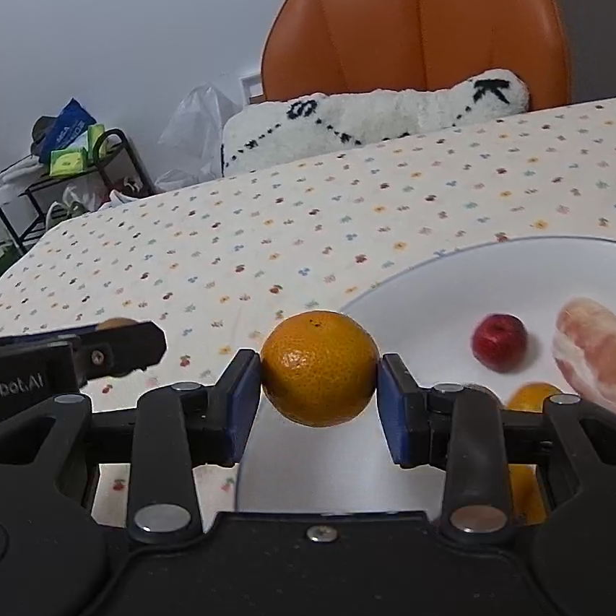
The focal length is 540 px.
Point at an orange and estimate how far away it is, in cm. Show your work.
Location: (320, 362)
Endpoints: (319, 310), (319, 426)
Span in pixels = 426 − 310 = 116 px
Real span ≈ 3.1 cm
Distance from the camera = focal length × real span / span in pixels = 540 × 3.1 / 116 = 14.4 cm
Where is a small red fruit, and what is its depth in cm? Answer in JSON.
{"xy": [500, 336], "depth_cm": 21.6}
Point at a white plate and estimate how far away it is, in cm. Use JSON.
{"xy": [424, 313], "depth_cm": 24.1}
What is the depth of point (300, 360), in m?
0.14
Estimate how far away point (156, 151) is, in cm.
193.0
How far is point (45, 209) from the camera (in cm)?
207.2
